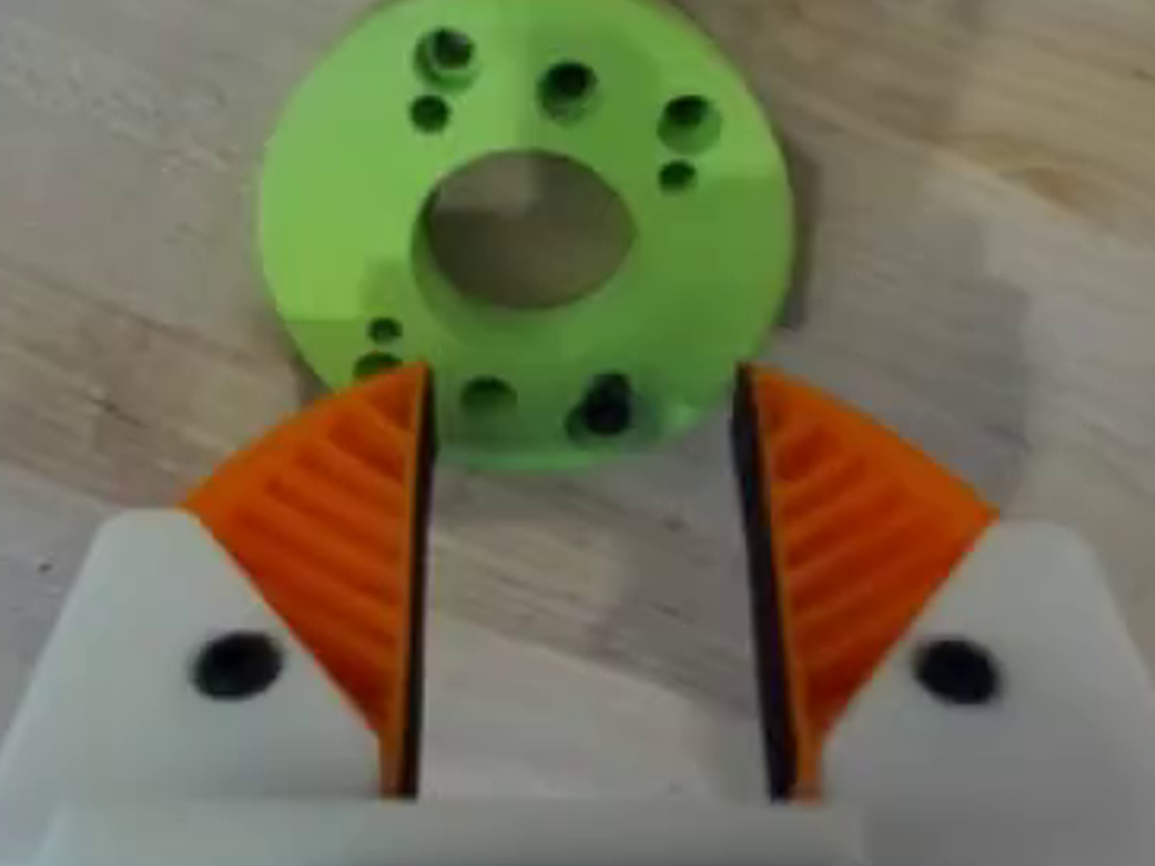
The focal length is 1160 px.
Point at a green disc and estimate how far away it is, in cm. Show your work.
Position in the image: (521, 55)
Edges: (307, 79), (757, 347)
Apparent span = sqrt((757 - 307)^2 + (347 - 79)^2) = 524 px
Physical span ≈ 8.5 cm
Depth = focal length * physical span / apparent span = 1160 * 8.5 / 524 = 18.8 cm
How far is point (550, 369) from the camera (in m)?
0.201
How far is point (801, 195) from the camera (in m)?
0.207
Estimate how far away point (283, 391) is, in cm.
22.6
